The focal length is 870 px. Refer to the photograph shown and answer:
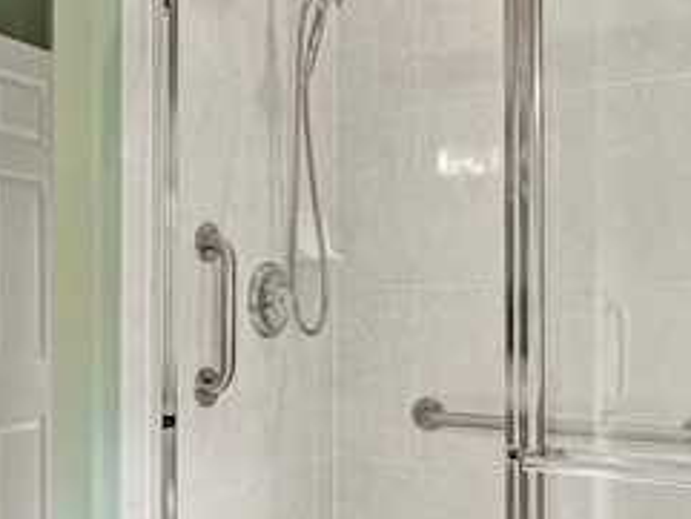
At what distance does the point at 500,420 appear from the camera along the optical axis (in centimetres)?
205

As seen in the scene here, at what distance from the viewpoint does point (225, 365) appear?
5.99 feet

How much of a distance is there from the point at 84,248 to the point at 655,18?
1.07 meters

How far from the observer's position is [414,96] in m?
2.11

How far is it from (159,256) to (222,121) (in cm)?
34

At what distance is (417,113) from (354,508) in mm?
979

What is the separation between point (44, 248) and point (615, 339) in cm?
193

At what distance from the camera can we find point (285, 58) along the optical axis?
6.51ft

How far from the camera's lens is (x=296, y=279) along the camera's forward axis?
2.04 meters

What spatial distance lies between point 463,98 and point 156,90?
2.35 feet

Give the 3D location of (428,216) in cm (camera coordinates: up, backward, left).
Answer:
(10, -205, -18)

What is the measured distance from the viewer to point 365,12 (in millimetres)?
2010

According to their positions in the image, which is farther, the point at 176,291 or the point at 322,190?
the point at 322,190

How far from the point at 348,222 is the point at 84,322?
714mm

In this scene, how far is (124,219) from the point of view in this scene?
1659 mm

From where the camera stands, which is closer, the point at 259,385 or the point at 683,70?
the point at 683,70

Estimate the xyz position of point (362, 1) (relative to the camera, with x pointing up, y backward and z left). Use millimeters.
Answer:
(577, -1993, -28)

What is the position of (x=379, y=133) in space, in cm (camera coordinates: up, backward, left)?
(30, -211, -7)

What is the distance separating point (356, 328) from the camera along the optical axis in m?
2.10

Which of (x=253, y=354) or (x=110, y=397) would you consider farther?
(x=253, y=354)

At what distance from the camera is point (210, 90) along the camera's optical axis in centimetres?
183
